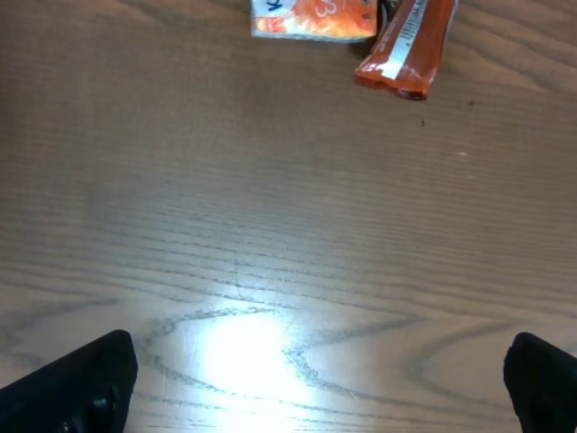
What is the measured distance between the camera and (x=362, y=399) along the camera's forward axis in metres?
0.303

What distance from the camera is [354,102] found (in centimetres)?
26.0

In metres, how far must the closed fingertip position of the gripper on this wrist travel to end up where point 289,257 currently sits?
0.183

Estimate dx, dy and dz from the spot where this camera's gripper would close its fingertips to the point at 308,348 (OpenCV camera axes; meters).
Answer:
(0.009, 0.065, 0.197)

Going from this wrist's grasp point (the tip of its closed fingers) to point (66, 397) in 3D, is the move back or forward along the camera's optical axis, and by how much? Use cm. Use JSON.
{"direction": "back", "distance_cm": 1.7}

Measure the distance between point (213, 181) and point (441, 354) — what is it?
220mm

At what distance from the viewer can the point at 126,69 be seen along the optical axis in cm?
24.8

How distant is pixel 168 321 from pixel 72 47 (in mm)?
186

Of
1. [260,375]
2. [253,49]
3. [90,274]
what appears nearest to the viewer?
[253,49]

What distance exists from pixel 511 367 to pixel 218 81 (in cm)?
22.6

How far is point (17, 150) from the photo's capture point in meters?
0.253

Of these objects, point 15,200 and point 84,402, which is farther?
point 15,200

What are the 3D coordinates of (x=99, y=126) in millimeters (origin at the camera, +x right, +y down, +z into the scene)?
(-118, -56, 253)

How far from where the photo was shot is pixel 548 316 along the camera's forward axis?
0.301m

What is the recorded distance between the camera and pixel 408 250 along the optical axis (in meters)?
0.282

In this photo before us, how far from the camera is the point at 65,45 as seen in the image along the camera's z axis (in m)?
0.243

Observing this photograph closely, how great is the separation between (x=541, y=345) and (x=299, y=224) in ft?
0.660

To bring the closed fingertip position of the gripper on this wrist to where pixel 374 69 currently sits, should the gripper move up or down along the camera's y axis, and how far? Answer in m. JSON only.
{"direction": "up", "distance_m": 0.120}

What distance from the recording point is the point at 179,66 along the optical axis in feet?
0.818

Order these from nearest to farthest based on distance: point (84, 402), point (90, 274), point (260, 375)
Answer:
1. point (84, 402)
2. point (90, 274)
3. point (260, 375)

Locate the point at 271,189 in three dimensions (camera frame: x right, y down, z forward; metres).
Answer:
(-0.011, -0.018, 0.268)

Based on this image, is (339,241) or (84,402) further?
(339,241)

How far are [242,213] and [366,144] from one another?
97mm

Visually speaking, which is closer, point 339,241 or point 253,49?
point 253,49

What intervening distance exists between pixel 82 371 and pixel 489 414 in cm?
34.2

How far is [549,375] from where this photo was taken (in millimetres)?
74

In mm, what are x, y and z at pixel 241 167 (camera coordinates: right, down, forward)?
(-31, -32, 264)
